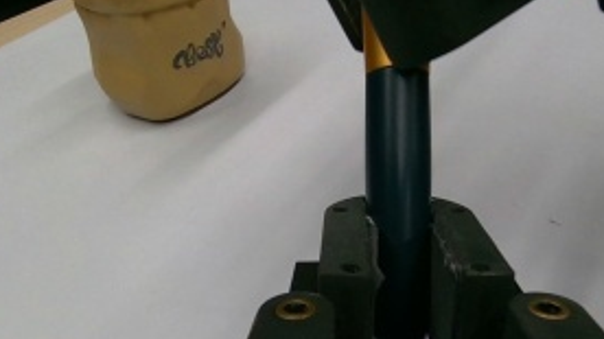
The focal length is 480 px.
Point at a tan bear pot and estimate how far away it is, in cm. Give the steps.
Position in the image: (160, 29)
Endpoints: (90, 48), (241, 48)
Size in pixels = 241 - 90 = 151 px
True size ≈ 7.8 cm
Depth = focal length × true size / size in pixels = 480 × 7.8 / 151 = 24.8 cm
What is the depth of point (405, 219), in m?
0.086
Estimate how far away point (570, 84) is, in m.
0.284
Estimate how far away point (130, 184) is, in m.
0.233
